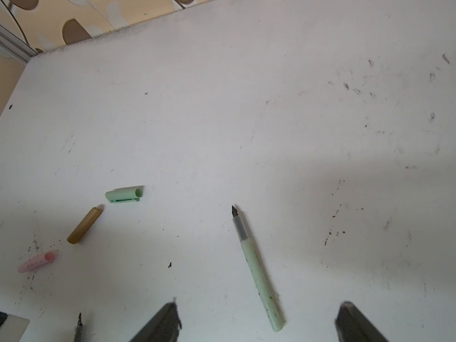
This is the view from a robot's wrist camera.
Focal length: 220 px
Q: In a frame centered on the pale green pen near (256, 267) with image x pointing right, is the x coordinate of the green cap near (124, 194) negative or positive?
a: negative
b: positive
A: a
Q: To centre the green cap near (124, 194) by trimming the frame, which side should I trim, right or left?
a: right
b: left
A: a
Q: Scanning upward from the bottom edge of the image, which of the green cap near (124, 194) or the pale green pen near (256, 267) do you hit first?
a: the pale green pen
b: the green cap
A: a
